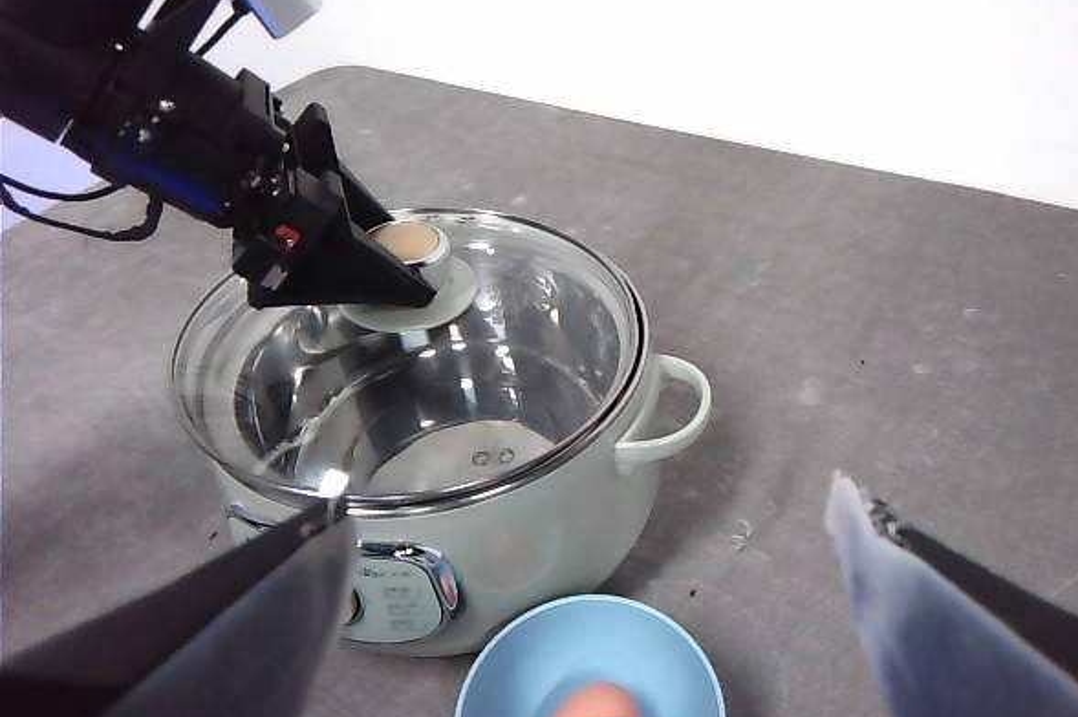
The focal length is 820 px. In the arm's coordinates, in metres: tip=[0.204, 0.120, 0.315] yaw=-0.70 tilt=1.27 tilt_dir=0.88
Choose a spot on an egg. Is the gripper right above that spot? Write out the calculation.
Egg: at (581, 714)
Going straight down, the gripper lands: below the picture
Gap right in the picture ≈ -0.008 m
Gap up in the picture ≈ 0.109 m
Picture right, in the arm's axes = (cos(yaw), sin(yaw)) = (cos(-0.70), sin(-0.70)) = (0.765, -0.644)
Picture up, in the arm's axes = (-sin(yaw), cos(yaw)) = (0.644, 0.765)
Move = gap right · picture right + gap up · picture up = -0.008 · (0.765, -0.644) + 0.109 · (0.644, 0.765) = (0.064, 0.089) m
Target = tip + move = (0.204, 0.120) + (0.064, 0.089) = (0.268, 0.209) m
Distance to move = √(0.064² + 0.089²) = 0.110 m
Lined up (within 0.02 m)? 0.110 ≥ 0.02, so no
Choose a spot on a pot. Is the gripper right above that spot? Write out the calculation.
Pot: at (548, 522)
Going straight down, the gripper lands: below the picture
Gap right in the picture ≈ -0.024 m
Gap up in the picture ≈ 0.165 m
Picture right, in the arm's axes = (cos(yaw), sin(yaw)) = (cos(-0.70), sin(-0.70)) = (0.765, -0.644)
Picture up, in the arm's axes = (-sin(yaw), cos(yaw)) = (0.644, 0.765)
Move = gap right · picture right + gap up · picture up = -0.024 · (0.765, -0.644) + 0.165 · (0.644, 0.765) = (0.088, 0.142) m
Target = tip + move = (0.204, 0.120) + (0.088, 0.142) = (0.292, 0.262) m
Distance to move = √(0.088² + 0.142²) = 0.167 m
Lined up (within 0.02 m)? 0.167 ≥ 0.02, so no
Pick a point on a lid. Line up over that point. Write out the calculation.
Lid: at (529, 330)
Going straight down, the gripper lands: below the picture
Gap right in the picture ≈ -0.044 m
Gap up in the picture ≈ 0.322 m
Picture right, in the arm's axes = (cos(yaw), sin(yaw)) = (cos(-0.70), sin(-0.70)) = (0.765, -0.644)
Picture up, in the arm's axes = (-sin(yaw), cos(yaw)) = (0.644, 0.765)
Move = gap right · picture right + gap up · picture up = -0.044 · (0.765, -0.644) + 0.322 · (0.644, 0.765) = (0.174, 0.275) m
Target = tip + move = (0.204, 0.120) + (0.174, 0.275) = (0.378, 0.395) m
Distance to move = √(0.174² + 0.275²) = 0.325 m
Lined up already (within 0.02 m)? 0.325 ≥ 0.02, so no
